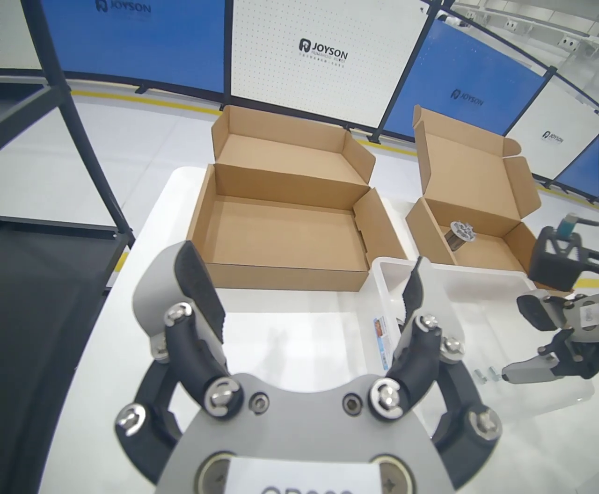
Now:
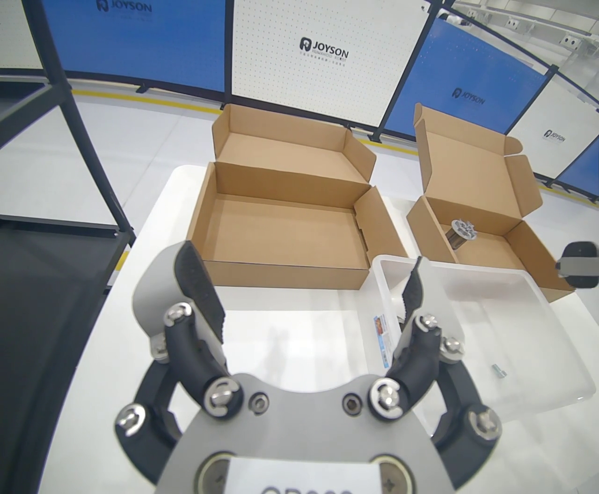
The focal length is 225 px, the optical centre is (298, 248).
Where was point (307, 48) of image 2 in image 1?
[306, 49]
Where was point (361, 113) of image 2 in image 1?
[360, 115]
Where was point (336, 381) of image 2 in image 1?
[335, 381]
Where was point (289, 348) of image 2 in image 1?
[289, 350]
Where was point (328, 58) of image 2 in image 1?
[327, 59]
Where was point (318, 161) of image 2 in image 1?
[317, 163]
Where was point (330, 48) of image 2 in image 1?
[329, 50]
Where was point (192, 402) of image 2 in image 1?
[192, 401]
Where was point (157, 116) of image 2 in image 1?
[156, 116]
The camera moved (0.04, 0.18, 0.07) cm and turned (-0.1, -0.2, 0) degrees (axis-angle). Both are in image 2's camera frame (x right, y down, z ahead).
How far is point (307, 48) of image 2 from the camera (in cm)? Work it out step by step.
In image 1: (306, 49)
Lens distortion: too large to triangulate
Estimated depth ≈ 156.4 cm
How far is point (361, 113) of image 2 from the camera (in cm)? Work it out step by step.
In image 1: (360, 115)
Lens distortion: small
Corrected for the turn = (360, 115) rotated by (0.1, 0.2, 0) degrees = (361, 114)
Disparity in y = 114 - 113 = 1 px, too small to triangulate
Estimated depth ≈ 200.1 cm
